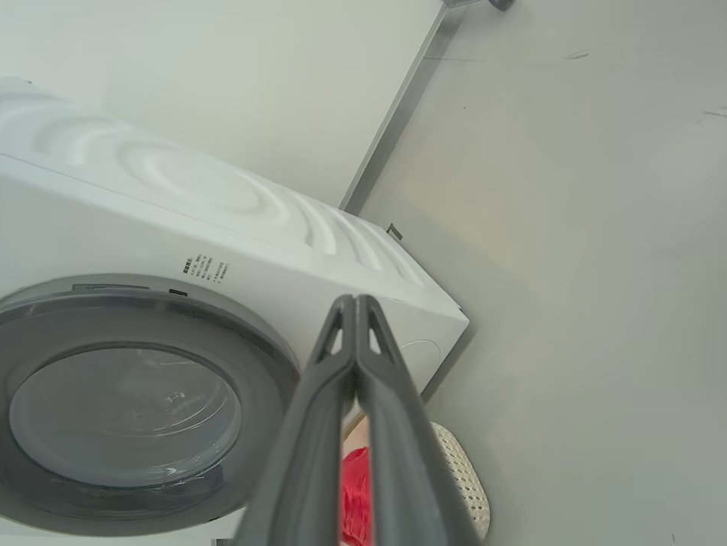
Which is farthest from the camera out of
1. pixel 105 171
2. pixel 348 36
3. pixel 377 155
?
pixel 377 155

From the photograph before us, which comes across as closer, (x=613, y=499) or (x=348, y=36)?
(x=613, y=499)

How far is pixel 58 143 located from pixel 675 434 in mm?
791

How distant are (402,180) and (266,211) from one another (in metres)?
0.581

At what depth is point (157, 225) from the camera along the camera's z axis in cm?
40.7

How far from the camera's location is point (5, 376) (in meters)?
0.396

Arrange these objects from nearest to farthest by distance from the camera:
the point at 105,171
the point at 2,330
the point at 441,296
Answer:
the point at 2,330 < the point at 105,171 < the point at 441,296

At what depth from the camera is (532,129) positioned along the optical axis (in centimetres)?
71.1

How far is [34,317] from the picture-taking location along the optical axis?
1.187 feet

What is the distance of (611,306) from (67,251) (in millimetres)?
646

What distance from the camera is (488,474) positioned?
1.705 feet

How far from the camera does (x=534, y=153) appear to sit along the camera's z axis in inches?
26.92

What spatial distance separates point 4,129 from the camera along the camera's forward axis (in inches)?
16.89

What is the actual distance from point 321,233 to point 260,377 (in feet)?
0.887

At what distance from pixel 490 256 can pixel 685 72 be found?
351 mm

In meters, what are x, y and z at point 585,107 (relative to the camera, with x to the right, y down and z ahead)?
(0.354, -0.264, 0.621)

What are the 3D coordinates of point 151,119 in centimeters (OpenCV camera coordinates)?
(-50.9, -36.7, 87.6)

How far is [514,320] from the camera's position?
1.928 ft

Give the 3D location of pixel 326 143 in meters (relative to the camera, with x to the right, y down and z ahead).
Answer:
(-0.101, -0.346, 1.018)

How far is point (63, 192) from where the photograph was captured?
0.371m

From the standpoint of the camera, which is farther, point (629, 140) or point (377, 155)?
point (377, 155)

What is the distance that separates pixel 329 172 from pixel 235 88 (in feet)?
1.010

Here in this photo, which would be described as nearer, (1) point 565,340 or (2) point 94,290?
(2) point 94,290
